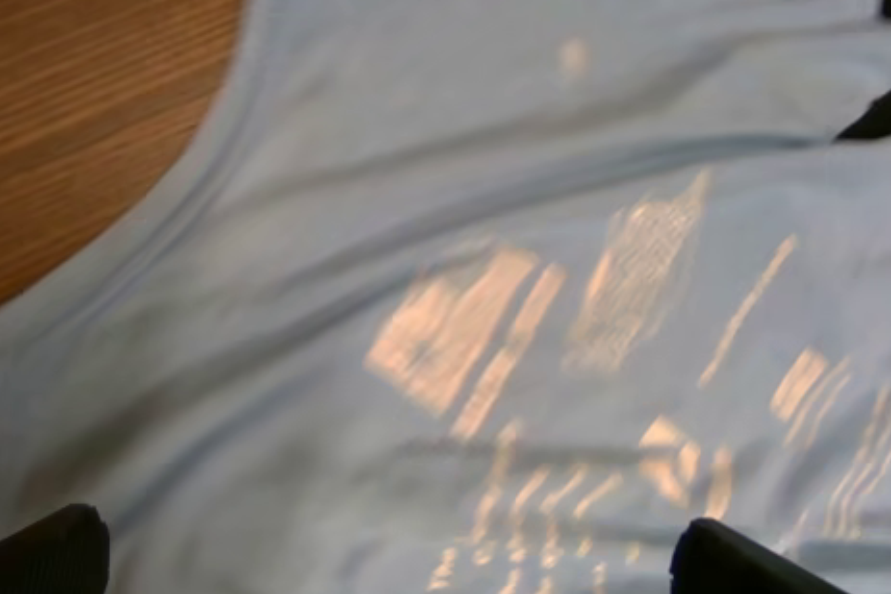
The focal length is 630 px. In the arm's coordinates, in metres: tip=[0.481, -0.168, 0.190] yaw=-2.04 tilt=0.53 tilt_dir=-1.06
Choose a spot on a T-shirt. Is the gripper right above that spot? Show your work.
T-shirt: at (514, 308)
Going straight down, the gripper lands at: (256, 383)
Offset right in the picture ≈ 0.130 m
Offset up in the picture ≈ 0.034 m
Picture right, in the arm's axes = (cos(yaw), sin(yaw)) = (cos(-2.04), sin(-2.04)) = (-0.452, -0.892)
Picture up, in the arm's axes = (-sin(yaw), cos(yaw)) = (0.892, -0.452)
Move = offset right · picture right + offset up · picture up = 0.130 · (-0.452, -0.892) + 0.034 · (0.892, -0.452) = (-0.028, -0.131) m
New position = tip + move = (0.481, -0.168) + (-0.028, -0.131) = (0.453, -0.299) m
Distance to move = √((-0.028)² + (-0.131)²) = 0.134 m
Lined up (within 0.02 m)? 0.134 ≥ 0.02, so no
